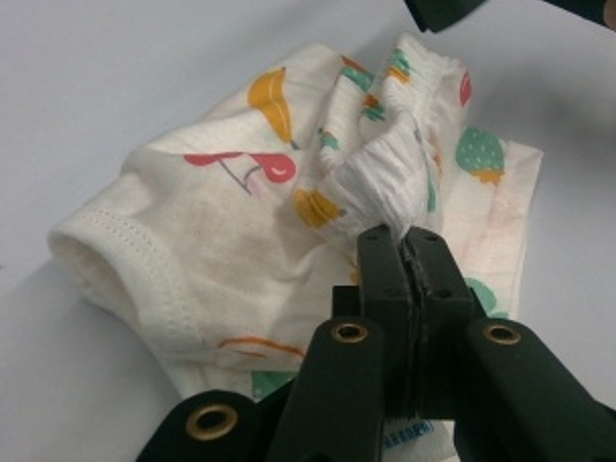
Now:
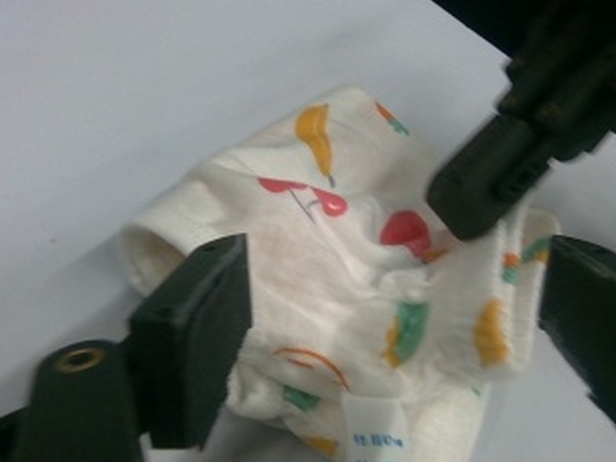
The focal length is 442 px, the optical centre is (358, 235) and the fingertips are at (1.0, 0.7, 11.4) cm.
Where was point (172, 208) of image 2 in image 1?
[94, 206]
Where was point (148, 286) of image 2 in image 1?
[100, 295]
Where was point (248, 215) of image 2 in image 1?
[170, 196]
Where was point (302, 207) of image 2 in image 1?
[235, 177]
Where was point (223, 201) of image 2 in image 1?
[151, 187]
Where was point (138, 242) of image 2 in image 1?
[73, 250]
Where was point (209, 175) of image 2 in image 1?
[138, 161]
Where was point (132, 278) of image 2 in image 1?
[84, 290]
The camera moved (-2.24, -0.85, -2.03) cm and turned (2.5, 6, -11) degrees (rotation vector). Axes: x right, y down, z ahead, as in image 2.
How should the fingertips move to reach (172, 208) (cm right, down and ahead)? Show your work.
In image 1: (94, 206)
Lens distortion: small
Without the rotation = (94, 206) rotated by (-2.5, -6, 11) degrees = (38, 166)
Disparity in x = 38 - 172 = -134 px
Pixels from centre = 38 - 358 = -320 px
Depth = (focal length * move right - pixels from centre * move ahead) / disparity = (442 * (-2.24) - (-320) * (-2.03)) / (-134) = (-990.08 - 649.6) / (-134) = -1639.68 / (-134) = 12.2 cm
Right of the camera = (x - centre x) * depth / focal length = (172 - 358) * 12.2 / 442 = -5.1 cm
Down from the camera = (y - centre y) * depth / focal length = (208 - 235) * 12.2 / 442 = -0.7 cm
From the fingertips = (right, down, depth) - fingertips = (-5.1, -0.7, 12.2) - (1.0, 0.7, 11.4) = (-6.1, -1.4, 0.8) cm
Would the fingertips close on that exact spot? no
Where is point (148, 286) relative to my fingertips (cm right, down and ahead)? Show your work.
In image 1: (100, 295)
Lens distortion: small
Without the rotation = (100, 295) rotated by (-2.5, -6, 11) degrees = (23, 261)
Disparity in x = 23 - 148 = -125 px
Pixels from centre = 23 - 358 = -335 px
Depth = (focal length * move right - pixels from centre * move ahead) / disparity = (442 * (-2.24) - (-335) * (-2.03)) / (-125) = (-990.08 - 680.05) / (-125) = -1670.13 / (-125) = 13.4 cm
Right of the camera = (x - centre x) * depth / focal length = (148 - 358) * 13.4 / 442 = -6.4 cm
Down from the camera = (y - centre y) * depth / focal length = (286 - 235) * 13.4 / 442 = 1.5 cm
From the fingertips = (right, down, depth) - fingertips = (-6.4, 1.5, 13.4) - (1.0, 0.7, 11.4) = (-7.4, 0.8, 2.0) cm
Would the fingertips close on that exact spot? no
